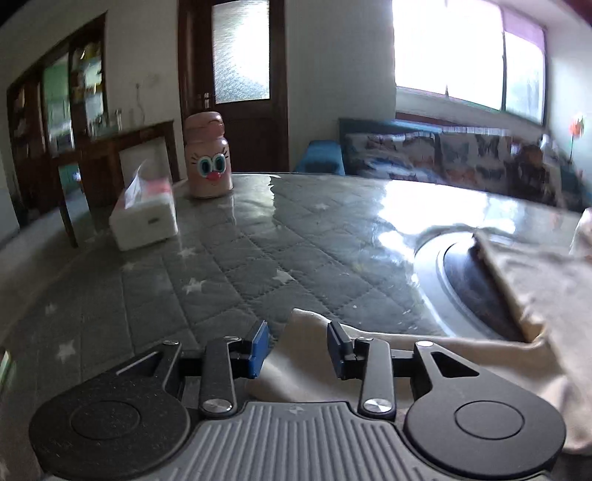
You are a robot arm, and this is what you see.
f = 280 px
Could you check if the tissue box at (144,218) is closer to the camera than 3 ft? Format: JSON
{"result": true}
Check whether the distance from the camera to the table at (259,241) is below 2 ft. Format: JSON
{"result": true}
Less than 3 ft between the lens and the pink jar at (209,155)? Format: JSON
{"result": true}
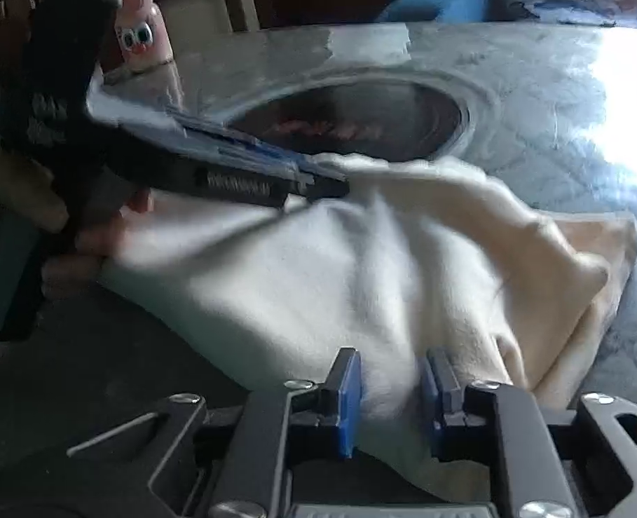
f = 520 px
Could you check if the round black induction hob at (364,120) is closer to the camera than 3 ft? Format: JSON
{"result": true}
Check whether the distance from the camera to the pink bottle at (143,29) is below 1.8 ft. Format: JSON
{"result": false}
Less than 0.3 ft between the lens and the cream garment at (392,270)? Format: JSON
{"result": false}
